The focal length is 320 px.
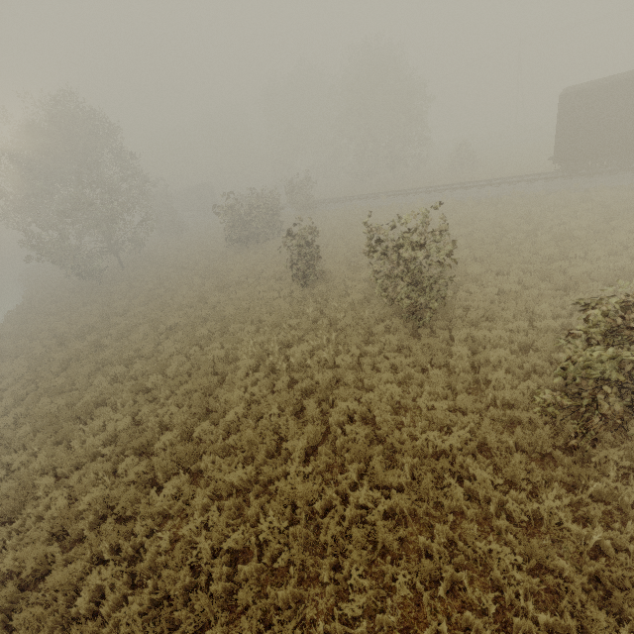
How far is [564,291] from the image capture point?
1102 centimetres

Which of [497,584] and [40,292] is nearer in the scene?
[497,584]

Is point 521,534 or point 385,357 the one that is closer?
point 521,534

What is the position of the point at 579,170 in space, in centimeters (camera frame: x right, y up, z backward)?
(1640, 915, -1984)

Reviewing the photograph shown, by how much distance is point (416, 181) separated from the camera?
110 feet

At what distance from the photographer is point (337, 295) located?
46.5 feet

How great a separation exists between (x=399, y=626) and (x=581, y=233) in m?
15.6

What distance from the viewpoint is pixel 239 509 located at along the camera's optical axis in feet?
22.9

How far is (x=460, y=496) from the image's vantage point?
20.0 ft

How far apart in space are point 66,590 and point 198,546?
9.43ft

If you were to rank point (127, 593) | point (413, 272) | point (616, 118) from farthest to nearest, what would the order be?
point (616, 118)
point (413, 272)
point (127, 593)

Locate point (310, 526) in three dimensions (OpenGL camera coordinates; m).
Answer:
(-0.13, -4.16, -6.30)

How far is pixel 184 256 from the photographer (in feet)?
99.6

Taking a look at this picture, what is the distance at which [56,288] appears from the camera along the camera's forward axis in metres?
32.0

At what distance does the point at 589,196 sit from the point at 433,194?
10981 mm

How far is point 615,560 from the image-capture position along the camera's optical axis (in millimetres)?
4512

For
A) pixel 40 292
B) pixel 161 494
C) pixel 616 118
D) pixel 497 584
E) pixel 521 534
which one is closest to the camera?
pixel 497 584

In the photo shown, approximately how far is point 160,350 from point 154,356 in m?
0.38

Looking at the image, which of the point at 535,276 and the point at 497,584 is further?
the point at 535,276

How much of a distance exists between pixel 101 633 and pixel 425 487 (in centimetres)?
627

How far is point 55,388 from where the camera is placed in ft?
42.2
